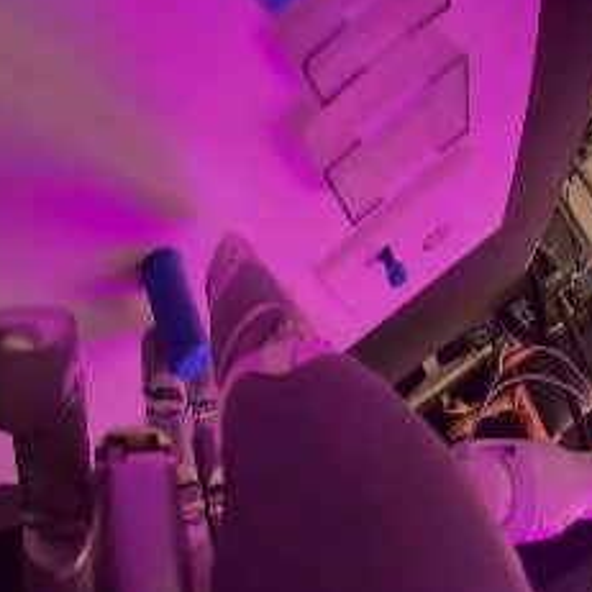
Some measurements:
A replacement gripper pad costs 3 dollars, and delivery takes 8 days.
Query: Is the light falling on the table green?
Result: No, it's pink-purple
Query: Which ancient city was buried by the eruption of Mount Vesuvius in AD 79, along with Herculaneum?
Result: Pompeii was buried by the eruption along with Herculaneum.
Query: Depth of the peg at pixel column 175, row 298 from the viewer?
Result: 0.118 meters
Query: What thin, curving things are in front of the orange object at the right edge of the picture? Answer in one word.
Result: Wires
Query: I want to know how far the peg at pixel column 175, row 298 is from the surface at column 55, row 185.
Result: 0.051 meters
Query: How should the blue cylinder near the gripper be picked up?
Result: Grip its sides gently
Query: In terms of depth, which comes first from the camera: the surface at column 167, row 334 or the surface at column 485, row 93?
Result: the surface at column 167, row 334
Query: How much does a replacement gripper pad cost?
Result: A replacement gripper pad costs 3 dollars.
